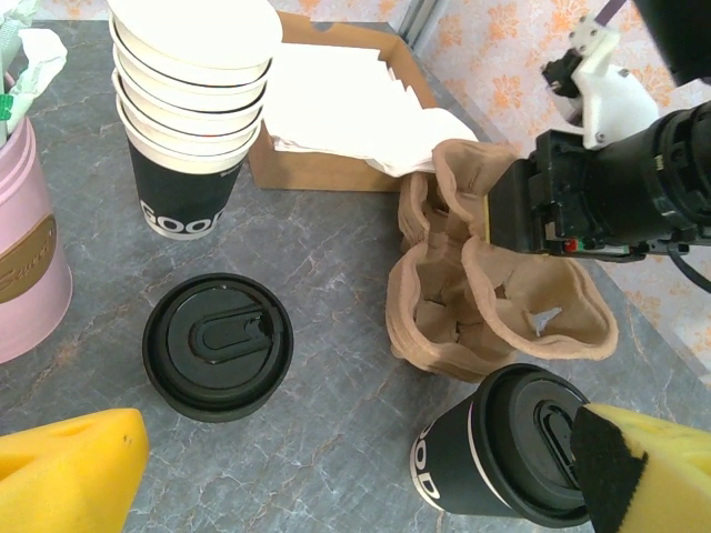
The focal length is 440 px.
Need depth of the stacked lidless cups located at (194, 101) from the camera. 9.2 inches
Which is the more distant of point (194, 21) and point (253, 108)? Point (253, 108)
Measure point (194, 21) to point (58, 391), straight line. 9.1 inches
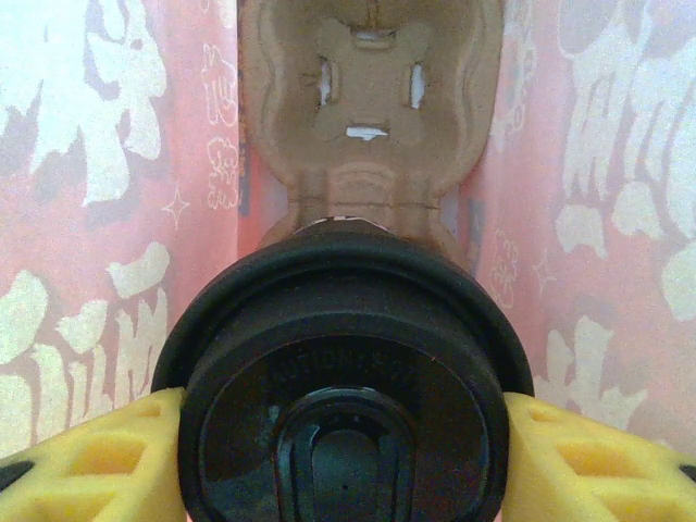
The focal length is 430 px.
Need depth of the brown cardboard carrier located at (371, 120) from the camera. 7.2 inches
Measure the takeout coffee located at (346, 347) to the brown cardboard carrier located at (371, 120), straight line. 5.1 inches
